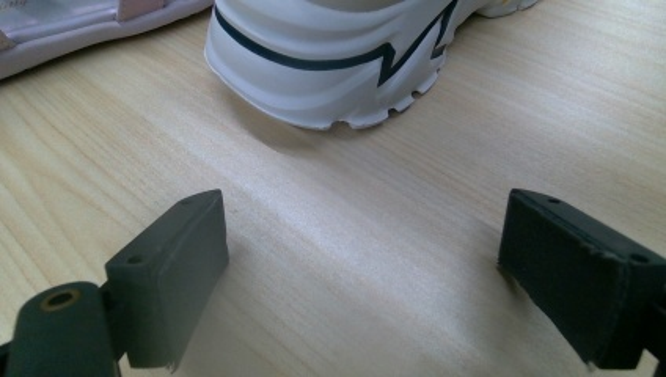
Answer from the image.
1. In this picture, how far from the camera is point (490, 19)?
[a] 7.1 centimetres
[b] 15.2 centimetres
[b] 15.2 centimetres
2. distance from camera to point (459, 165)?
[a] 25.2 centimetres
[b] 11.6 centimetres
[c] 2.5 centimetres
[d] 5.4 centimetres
[b] 11.6 centimetres
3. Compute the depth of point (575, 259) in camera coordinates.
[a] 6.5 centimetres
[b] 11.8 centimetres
[a] 6.5 centimetres
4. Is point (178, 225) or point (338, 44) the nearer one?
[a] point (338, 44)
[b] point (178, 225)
[b] point (178, 225)
